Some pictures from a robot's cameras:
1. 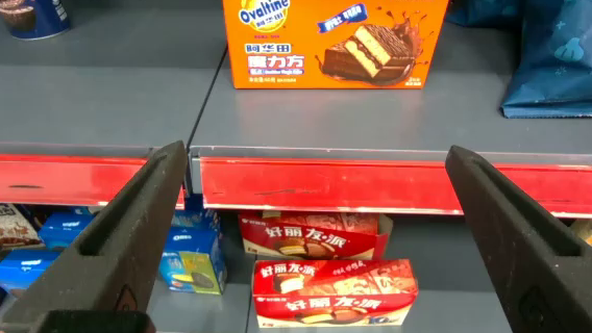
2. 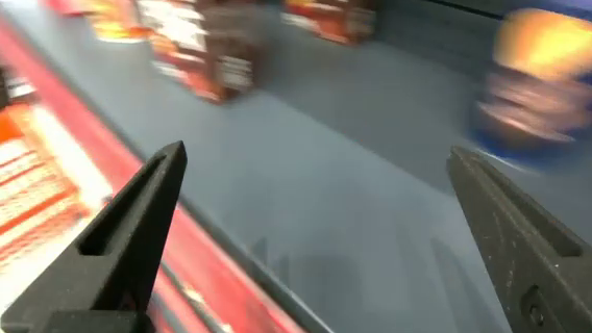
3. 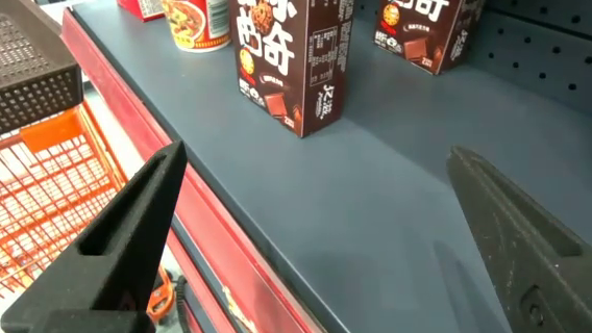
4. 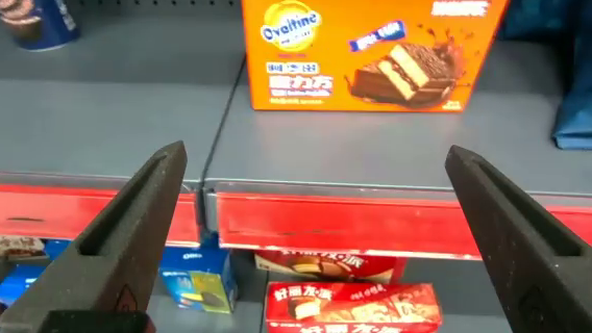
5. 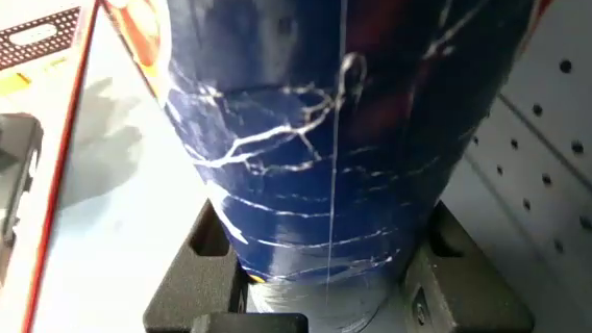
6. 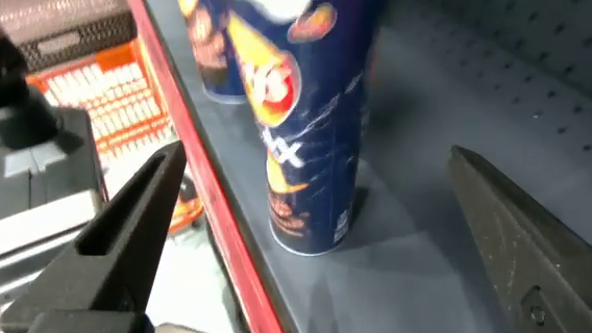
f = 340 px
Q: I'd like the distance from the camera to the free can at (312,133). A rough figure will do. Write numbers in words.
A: sixteen centimetres
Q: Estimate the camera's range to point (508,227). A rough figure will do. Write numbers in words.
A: nine centimetres
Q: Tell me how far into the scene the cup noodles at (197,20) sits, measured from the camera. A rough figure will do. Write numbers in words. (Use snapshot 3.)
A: thirty-six centimetres
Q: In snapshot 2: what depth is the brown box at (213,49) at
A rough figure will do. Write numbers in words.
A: twenty-nine centimetres
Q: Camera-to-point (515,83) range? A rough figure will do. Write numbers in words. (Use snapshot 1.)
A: thirty-one centimetres
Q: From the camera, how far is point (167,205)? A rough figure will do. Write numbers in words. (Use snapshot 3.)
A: eleven centimetres
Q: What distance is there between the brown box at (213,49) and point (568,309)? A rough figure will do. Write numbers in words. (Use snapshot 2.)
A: twenty-nine centimetres
